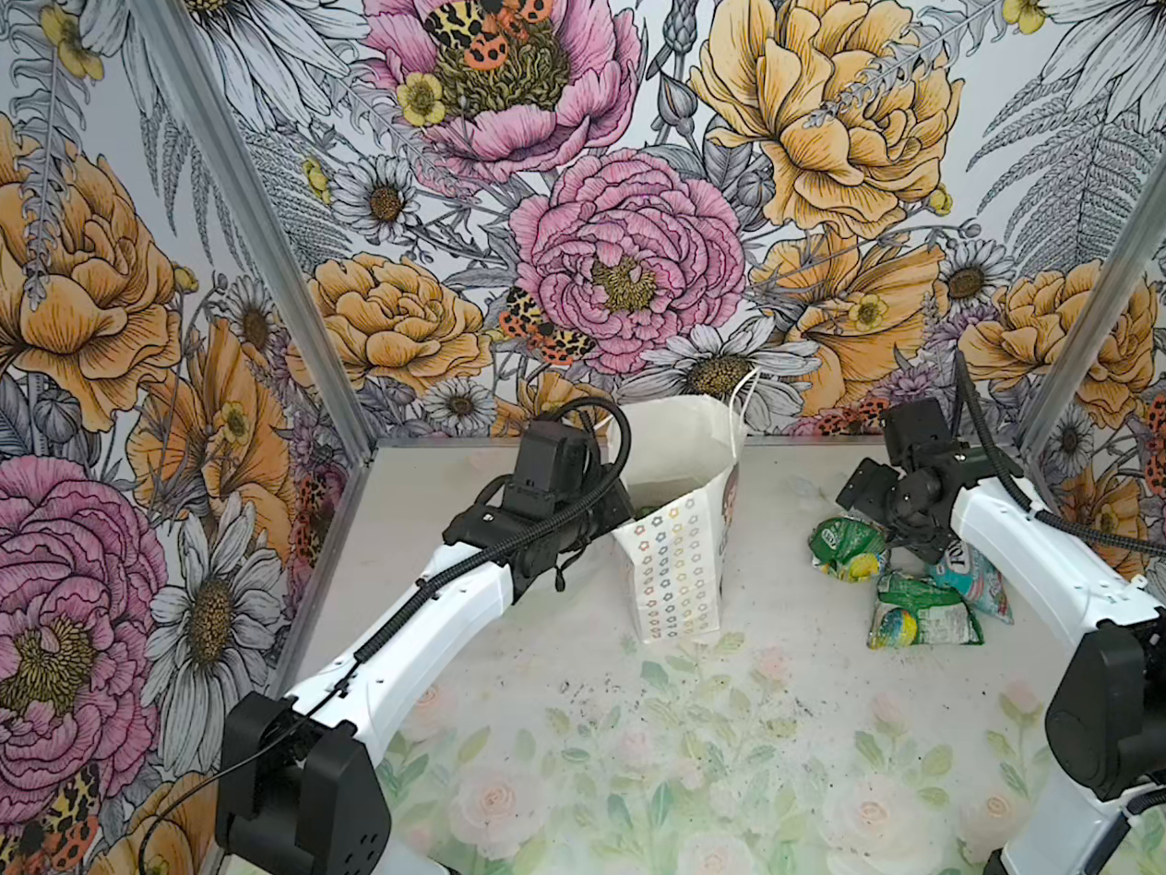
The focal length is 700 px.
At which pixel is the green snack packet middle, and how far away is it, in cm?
(943, 617), 95.5 cm
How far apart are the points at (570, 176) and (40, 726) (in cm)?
82.1
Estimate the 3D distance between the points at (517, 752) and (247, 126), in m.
0.85
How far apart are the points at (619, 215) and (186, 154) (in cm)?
51.9
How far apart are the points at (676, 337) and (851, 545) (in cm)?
42.0
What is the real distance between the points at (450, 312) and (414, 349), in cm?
9.9
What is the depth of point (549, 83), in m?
0.84
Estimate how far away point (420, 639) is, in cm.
49.9
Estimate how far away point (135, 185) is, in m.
0.75
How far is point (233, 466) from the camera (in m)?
0.91
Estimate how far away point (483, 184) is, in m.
0.93
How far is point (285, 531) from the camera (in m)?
1.04
